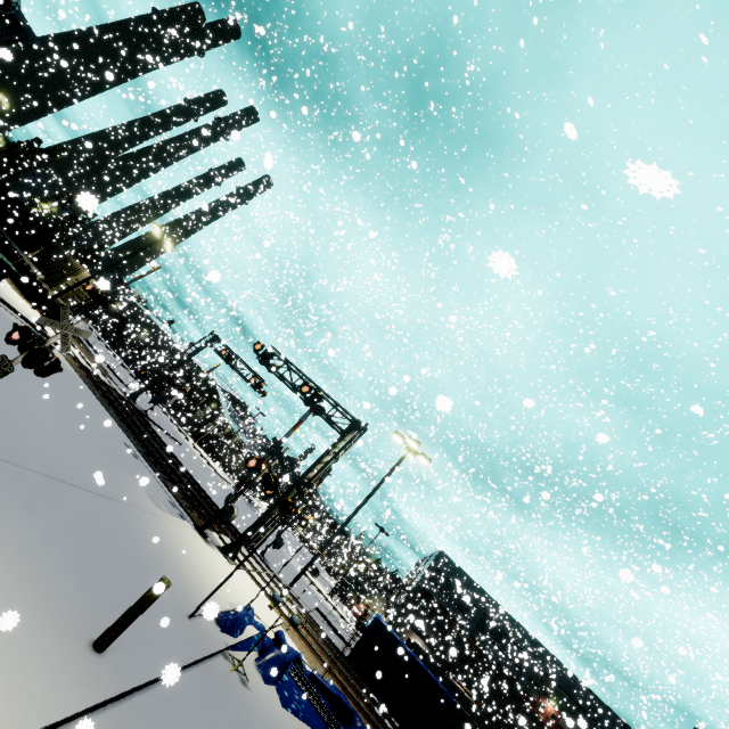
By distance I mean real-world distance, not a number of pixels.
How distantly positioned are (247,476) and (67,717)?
42.1 ft

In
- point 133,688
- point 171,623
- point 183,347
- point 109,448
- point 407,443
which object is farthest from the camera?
point 183,347

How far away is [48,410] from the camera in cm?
1258

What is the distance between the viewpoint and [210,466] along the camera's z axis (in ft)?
159

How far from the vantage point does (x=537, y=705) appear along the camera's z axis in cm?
4522

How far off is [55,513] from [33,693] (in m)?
4.16

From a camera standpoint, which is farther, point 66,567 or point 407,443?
point 407,443

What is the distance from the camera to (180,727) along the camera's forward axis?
5.86 meters

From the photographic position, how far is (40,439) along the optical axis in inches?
402

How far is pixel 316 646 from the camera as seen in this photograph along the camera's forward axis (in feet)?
58.0

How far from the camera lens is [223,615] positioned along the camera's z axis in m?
10.0

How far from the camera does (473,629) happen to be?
49.1 meters

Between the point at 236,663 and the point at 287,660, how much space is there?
233cm

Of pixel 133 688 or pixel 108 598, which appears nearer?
pixel 133 688

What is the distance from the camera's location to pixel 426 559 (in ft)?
209

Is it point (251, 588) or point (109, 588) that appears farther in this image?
point (251, 588)

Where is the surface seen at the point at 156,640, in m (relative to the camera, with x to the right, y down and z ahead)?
(-3.90, 5.18, 6.83)

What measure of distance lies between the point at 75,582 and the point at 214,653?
4.10 metres

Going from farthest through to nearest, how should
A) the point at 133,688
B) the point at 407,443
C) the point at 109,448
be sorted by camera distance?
the point at 407,443
the point at 109,448
the point at 133,688

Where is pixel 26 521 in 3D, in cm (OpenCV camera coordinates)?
(-586, 272, 632)

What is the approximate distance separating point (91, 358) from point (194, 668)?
2959 centimetres

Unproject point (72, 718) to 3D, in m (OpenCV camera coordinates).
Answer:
(-3.46, 4.19, 4.32)

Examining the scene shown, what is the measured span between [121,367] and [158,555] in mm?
51249
